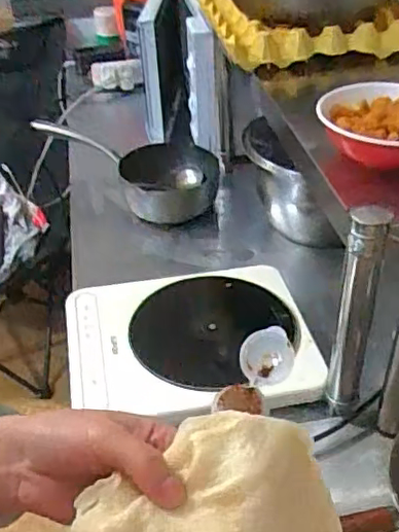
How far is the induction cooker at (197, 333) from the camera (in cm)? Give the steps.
Endpoints: (67, 370), (316, 344)
True span ≈ 33.2 cm
Span in pixels = sqrt((316 - 67)^2 + (370 - 344)^2) = 250 px
Focal length ≈ 600 px
Distance = focal length * true span / span in pixels = 600 * 33.2 / 250 = 79.7 cm
